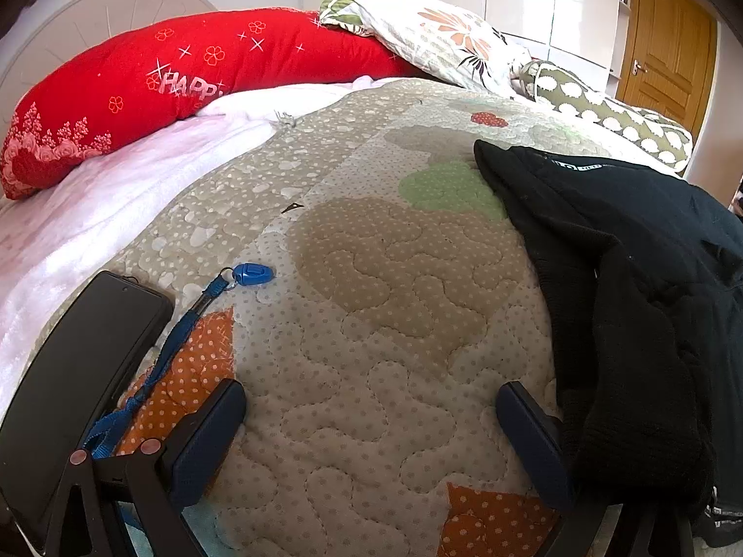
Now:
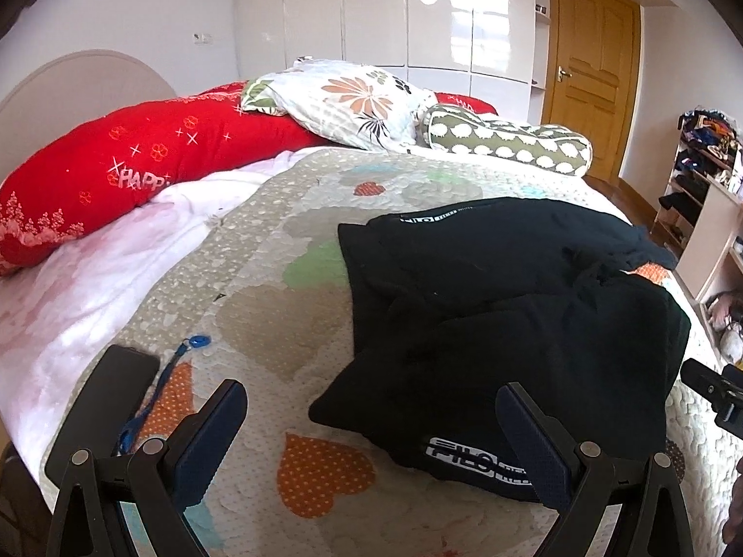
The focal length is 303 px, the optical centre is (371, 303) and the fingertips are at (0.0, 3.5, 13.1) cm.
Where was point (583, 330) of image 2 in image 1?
[740, 337]
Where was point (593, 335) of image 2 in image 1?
out of view
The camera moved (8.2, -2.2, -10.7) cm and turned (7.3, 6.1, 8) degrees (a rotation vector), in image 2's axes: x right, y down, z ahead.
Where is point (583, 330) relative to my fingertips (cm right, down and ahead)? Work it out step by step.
In image 1: (740, 337)
Lens distortion: too large to triangulate
Estimated depth ≈ 21.3 cm
Right of the camera ≈ 18.3 cm
Down from the camera ≈ 2.3 cm
From the fingertips = (right, down, depth) - fingertips = (18.3, 2.3, 21.3) - (0.0, 3.5, 13.1) = (18.3, -1.2, 8.2) cm
Between the fingers? no
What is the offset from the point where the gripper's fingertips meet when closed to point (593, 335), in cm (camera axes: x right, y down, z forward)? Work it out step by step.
In image 1: out of view, so can't triangulate
Estimated depth ≈ 20.8 cm
Right of the camera ≈ 19.2 cm
Down from the camera ≈ 2.8 cm
From the fingertips = (right, down, depth) - fingertips = (19.2, 2.8, 20.8) - (0.0, 3.5, 13.1) = (19.2, -0.7, 7.7) cm
Between the fingers? no
